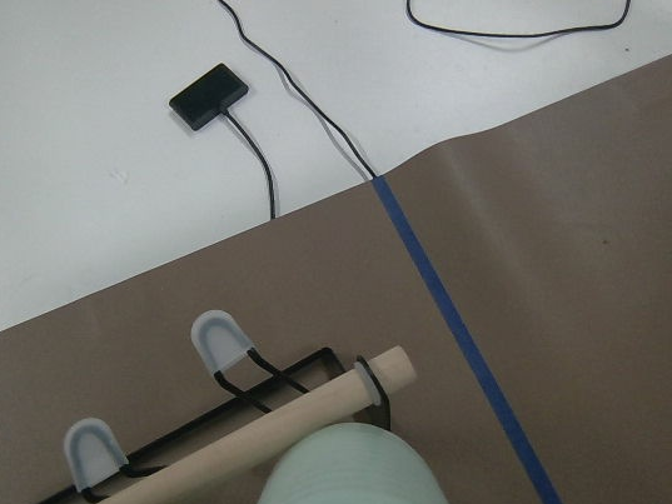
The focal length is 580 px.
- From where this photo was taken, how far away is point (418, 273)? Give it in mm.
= 405
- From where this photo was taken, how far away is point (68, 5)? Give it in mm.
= 652
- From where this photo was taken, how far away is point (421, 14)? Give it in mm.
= 608
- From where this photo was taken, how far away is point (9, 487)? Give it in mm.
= 361
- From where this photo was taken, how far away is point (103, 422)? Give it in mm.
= 374
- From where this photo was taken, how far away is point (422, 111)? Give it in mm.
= 558
